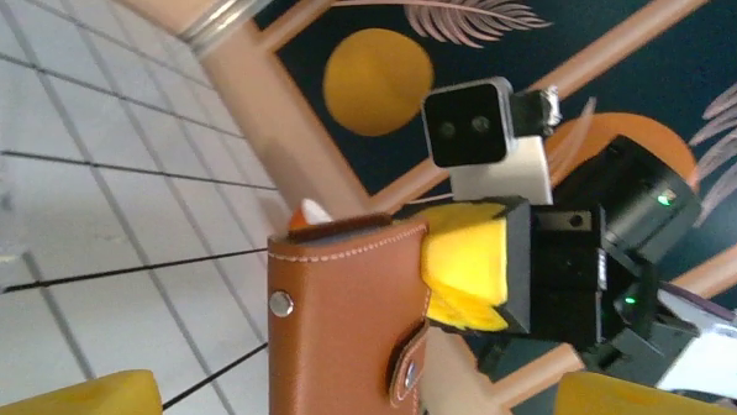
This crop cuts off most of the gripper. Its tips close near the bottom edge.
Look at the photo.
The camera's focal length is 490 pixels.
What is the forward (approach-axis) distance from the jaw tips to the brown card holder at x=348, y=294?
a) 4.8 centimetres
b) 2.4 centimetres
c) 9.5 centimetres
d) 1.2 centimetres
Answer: a
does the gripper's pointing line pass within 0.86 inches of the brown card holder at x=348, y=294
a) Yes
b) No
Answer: a
